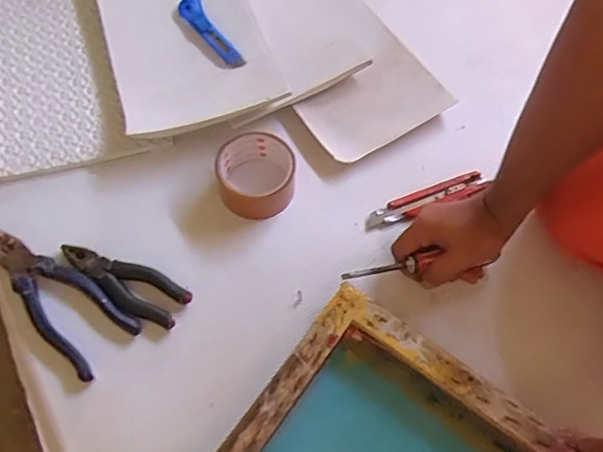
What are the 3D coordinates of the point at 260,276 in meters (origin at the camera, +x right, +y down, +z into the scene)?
(-0.044, 0.054, 0.575)

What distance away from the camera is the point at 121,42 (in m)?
0.690

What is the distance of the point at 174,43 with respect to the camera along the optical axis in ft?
2.257

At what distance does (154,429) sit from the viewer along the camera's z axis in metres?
0.505

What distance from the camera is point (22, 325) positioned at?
0.532 m

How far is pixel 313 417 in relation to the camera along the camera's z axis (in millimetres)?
517

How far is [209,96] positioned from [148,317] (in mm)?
261

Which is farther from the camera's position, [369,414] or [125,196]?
[125,196]

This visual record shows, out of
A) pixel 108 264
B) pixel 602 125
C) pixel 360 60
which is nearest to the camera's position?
pixel 602 125

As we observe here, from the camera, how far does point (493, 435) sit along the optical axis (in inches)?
20.08

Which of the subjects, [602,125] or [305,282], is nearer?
[602,125]

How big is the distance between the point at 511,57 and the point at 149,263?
570 mm

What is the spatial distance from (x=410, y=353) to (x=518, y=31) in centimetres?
51.9

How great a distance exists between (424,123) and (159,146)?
324mm

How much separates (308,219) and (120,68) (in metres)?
0.308

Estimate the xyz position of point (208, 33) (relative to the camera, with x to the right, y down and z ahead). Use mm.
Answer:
(-116, -240, 656)

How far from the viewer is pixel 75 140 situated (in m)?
0.621

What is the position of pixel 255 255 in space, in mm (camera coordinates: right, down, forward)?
(-50, 32, 583)

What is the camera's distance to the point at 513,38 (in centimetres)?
74.8

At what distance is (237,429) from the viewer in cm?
47.9

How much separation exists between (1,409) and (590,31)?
2.170ft

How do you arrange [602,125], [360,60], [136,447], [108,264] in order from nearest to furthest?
1. [602,125]
2. [136,447]
3. [108,264]
4. [360,60]

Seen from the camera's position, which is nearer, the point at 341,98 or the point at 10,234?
the point at 10,234
